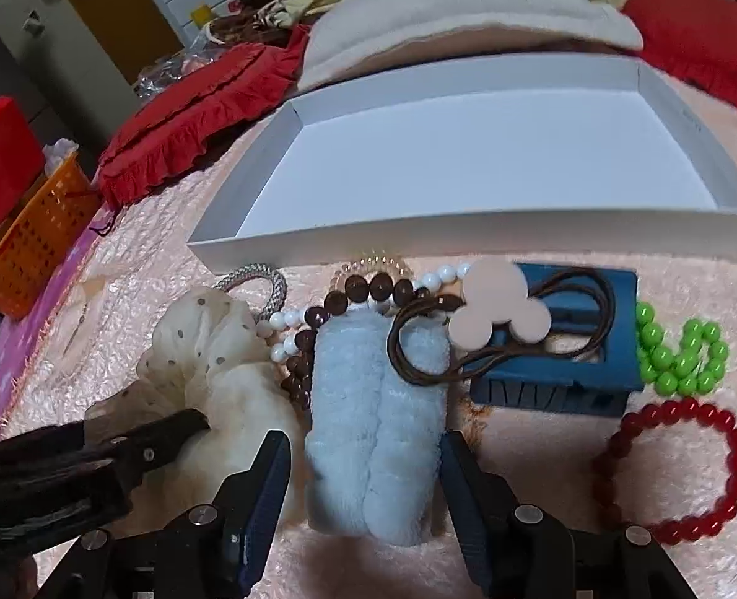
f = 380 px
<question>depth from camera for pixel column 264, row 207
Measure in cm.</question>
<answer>28.1</answer>
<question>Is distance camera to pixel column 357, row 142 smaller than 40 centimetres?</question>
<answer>Yes.</answer>
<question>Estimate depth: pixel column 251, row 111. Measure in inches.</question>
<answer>14.6</answer>
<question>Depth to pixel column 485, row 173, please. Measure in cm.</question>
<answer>22.0</answer>
